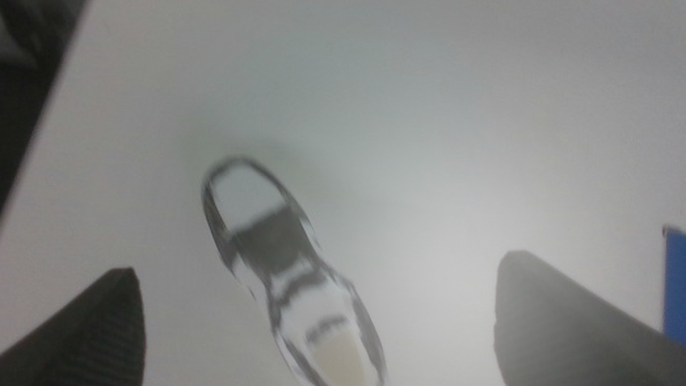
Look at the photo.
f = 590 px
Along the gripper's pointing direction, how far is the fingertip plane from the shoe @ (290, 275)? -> Around 0.150 m.
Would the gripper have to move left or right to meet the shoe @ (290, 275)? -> Left.
